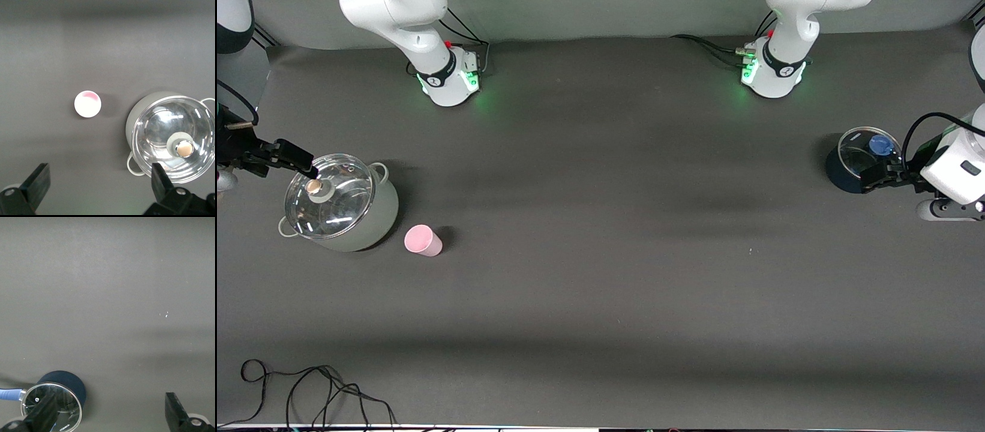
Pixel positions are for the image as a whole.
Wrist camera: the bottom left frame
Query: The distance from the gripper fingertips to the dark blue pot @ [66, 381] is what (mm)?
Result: roughly 418mm
